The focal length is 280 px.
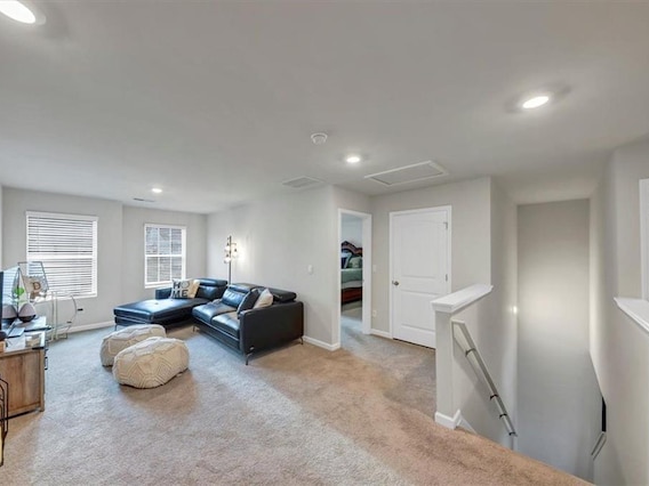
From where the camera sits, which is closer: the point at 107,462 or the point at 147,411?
the point at 107,462

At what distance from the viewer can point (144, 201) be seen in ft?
17.4

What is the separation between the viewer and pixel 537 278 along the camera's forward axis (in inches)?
218

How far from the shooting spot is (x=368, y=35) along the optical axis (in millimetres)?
1296

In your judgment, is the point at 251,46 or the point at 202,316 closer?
the point at 251,46

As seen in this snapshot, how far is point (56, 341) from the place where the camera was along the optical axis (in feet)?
13.6

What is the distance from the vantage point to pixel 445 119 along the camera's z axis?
2150 mm

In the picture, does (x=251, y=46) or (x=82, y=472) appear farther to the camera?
(x=82, y=472)

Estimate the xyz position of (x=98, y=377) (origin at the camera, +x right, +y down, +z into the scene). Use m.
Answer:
(-2.56, 1.51, 3.00)

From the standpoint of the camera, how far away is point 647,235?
2.67m

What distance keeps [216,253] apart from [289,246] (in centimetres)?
289

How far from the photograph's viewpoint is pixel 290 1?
1.10 metres

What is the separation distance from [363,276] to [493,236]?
200 cm

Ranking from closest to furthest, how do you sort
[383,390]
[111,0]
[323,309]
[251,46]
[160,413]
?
[111,0], [251,46], [160,413], [383,390], [323,309]

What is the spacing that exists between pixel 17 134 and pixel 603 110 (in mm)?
4574

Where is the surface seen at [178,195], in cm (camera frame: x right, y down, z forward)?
(-261, -84, 482)

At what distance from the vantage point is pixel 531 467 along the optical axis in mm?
1917

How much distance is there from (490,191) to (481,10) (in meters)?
3.03

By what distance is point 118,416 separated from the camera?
7.56ft

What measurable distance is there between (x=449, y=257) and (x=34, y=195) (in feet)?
21.9

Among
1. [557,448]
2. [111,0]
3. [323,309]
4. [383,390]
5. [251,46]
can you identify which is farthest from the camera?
[557,448]

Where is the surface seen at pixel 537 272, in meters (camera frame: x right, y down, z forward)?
(4.01, 0.55, 5.54)

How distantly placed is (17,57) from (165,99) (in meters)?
0.68
